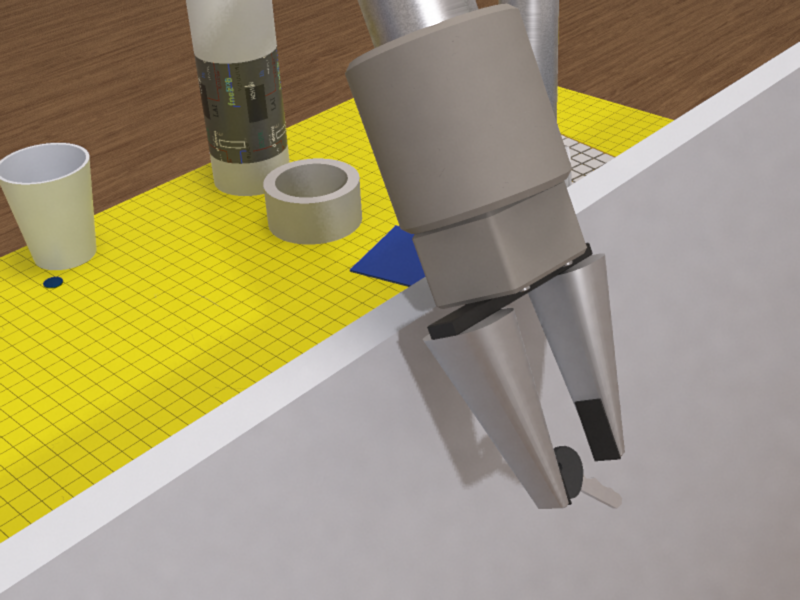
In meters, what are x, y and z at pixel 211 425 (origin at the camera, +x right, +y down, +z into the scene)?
(-0.073, 0.049, 0.413)

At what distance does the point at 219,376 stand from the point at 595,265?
1.709ft

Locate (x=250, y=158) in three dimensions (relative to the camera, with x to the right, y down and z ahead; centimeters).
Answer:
(-16.3, -15.4, 116.2)

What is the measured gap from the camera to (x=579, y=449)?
0.642m

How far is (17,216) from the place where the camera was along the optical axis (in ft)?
3.413

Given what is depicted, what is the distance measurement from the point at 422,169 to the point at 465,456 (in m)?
0.188

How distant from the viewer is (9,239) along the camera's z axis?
272.5cm

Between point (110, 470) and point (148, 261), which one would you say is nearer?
point (110, 470)

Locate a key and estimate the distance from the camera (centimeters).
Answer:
(578, 480), 45.2 centimeters

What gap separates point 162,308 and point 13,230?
193.1 cm

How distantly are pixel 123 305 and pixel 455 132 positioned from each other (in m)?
0.679

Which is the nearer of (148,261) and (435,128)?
(435,128)

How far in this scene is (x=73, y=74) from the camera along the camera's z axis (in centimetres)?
365.8

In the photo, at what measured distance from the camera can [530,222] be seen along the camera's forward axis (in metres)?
0.424

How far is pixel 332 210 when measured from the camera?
1078 millimetres

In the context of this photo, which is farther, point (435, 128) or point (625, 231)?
point (625, 231)

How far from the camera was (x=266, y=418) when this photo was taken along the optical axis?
415mm

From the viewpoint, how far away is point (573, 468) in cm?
45.1
